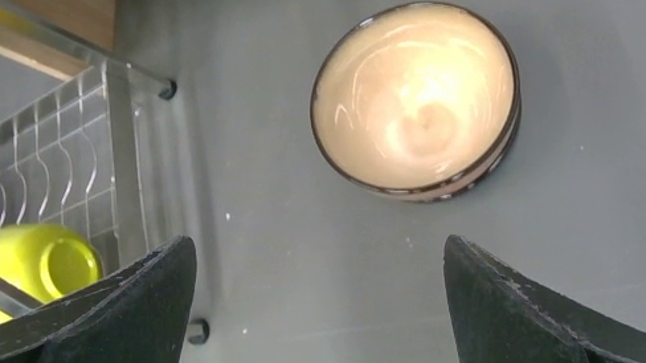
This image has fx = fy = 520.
From the image, the width of the cream-white bowl is estimated at 12.9 cm.
